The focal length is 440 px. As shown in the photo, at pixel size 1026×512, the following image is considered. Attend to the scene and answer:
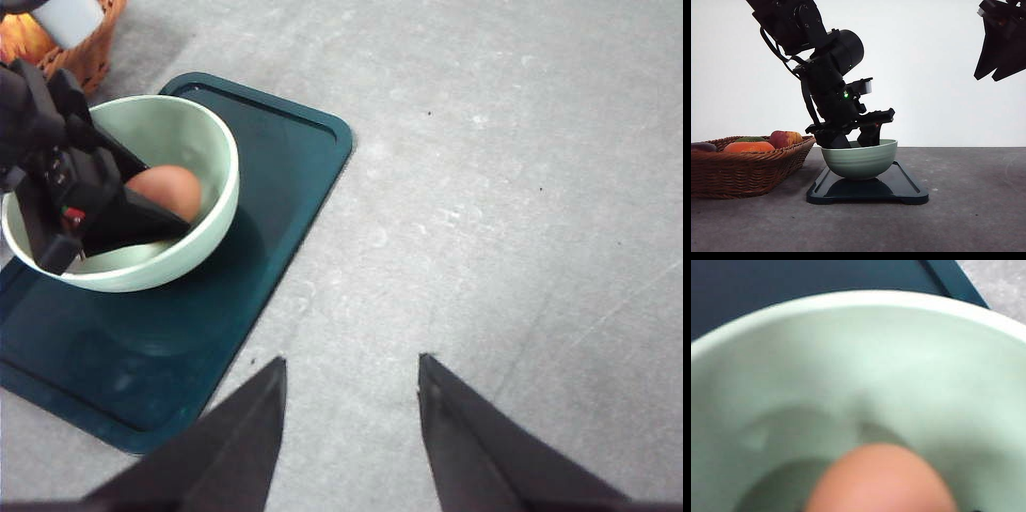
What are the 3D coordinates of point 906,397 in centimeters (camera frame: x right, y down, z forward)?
(1.4, 0.3, 12.8)

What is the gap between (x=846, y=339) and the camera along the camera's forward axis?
0.112m

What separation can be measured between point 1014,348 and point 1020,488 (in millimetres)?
46

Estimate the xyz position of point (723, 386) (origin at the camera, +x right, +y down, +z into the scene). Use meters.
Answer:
(-0.032, 0.000, 0.108)

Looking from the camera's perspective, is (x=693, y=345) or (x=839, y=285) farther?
(x=839, y=285)

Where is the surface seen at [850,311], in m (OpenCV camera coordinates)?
(-0.002, -0.017, 0.105)

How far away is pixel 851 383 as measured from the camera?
124 millimetres

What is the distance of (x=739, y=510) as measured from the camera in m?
0.135

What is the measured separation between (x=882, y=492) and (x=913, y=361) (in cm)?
3.6

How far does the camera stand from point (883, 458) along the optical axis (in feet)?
0.375

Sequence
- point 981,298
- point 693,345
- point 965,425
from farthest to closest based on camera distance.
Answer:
1. point 981,298
2. point 965,425
3. point 693,345

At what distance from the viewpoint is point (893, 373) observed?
12.2 cm

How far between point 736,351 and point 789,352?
1.3 centimetres

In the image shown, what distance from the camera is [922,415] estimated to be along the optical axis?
5.19 inches

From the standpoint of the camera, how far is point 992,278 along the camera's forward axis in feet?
0.581

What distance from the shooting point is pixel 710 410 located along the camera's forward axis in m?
0.109

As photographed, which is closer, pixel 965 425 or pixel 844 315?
pixel 844 315

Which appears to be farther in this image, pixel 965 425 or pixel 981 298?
pixel 981 298

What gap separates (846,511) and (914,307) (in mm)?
50

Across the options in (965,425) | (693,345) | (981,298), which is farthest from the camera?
(981,298)

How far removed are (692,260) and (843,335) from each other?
0.084m

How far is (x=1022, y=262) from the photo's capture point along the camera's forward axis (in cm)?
18.0
